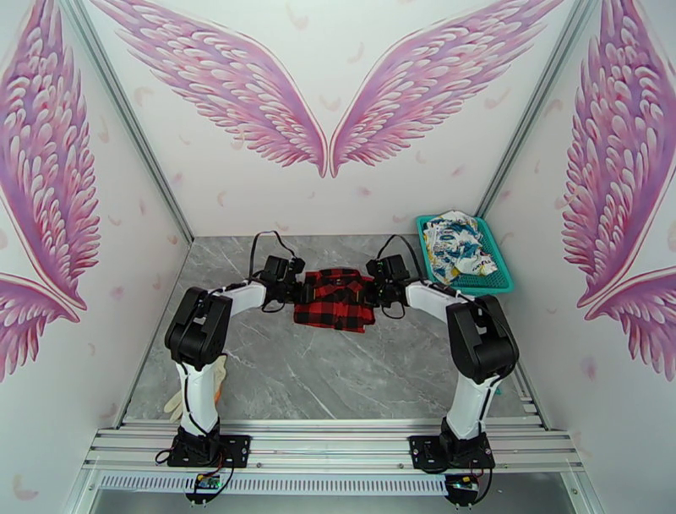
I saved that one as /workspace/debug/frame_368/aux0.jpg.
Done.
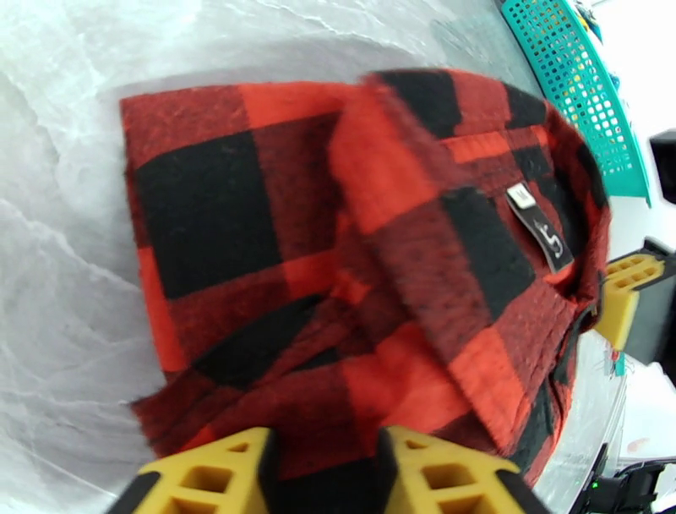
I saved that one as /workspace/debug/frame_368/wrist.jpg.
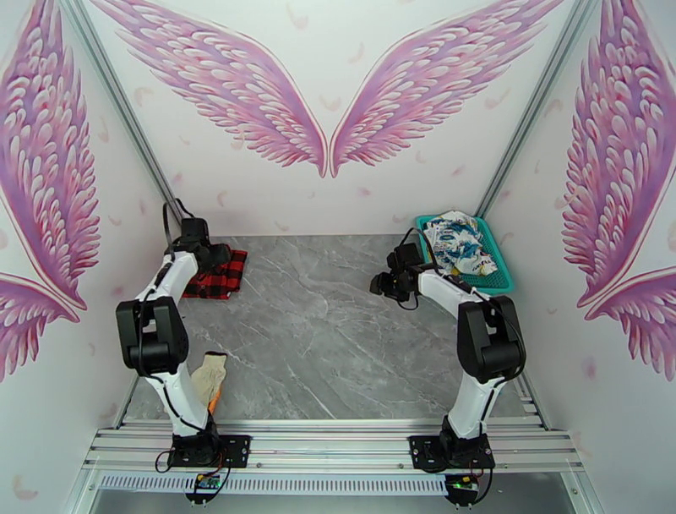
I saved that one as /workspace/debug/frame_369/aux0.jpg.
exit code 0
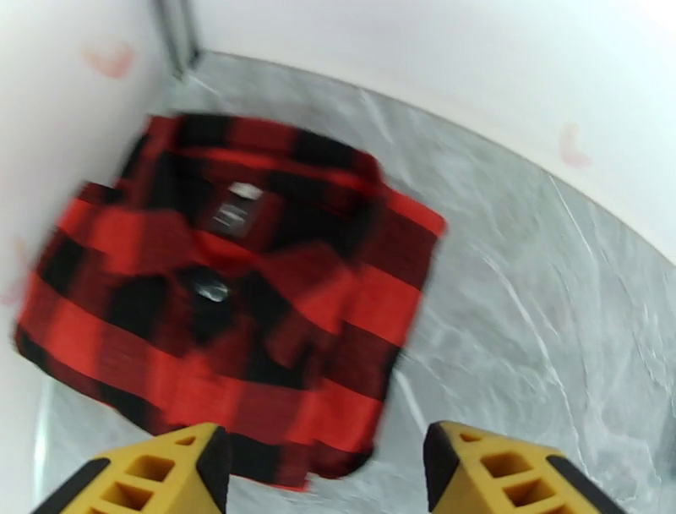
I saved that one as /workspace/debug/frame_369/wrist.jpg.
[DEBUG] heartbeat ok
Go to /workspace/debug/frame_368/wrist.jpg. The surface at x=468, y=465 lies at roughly 0.064 m from the camera.
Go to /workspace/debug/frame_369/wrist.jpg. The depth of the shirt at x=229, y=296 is 0.179 m.
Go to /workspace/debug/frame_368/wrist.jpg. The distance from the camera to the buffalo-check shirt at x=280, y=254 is 0.112 m.
